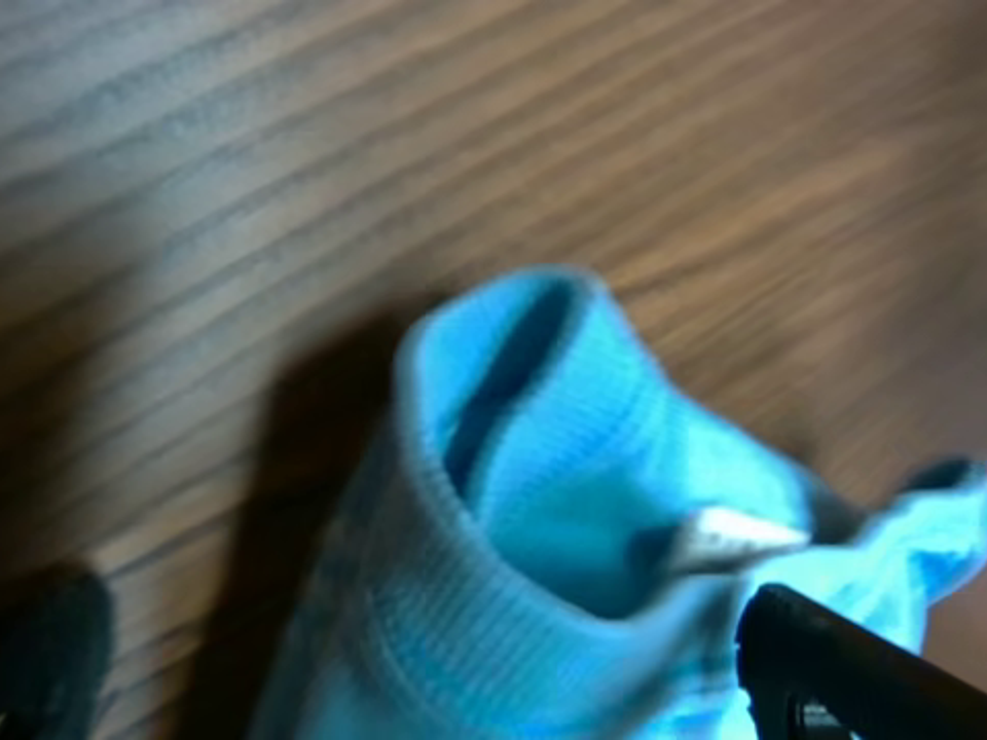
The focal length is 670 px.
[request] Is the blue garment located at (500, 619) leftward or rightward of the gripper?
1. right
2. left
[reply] 1
